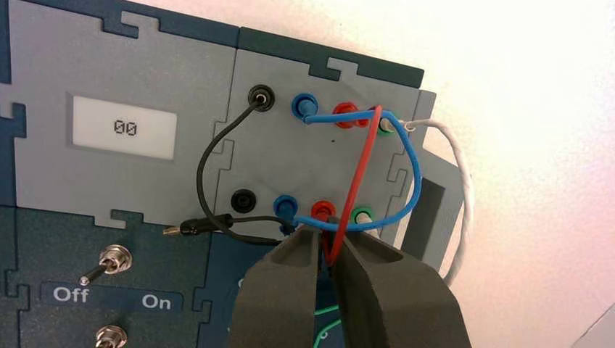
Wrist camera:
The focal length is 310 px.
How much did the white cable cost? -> The photo doesn't show what the white cable cost, so I can't tell.
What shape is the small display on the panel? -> A rectangle
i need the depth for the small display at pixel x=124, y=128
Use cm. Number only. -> 15.6
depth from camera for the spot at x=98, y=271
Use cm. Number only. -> 15.8
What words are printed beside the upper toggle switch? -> "Off" and "On"
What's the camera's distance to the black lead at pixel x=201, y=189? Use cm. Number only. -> 16.6
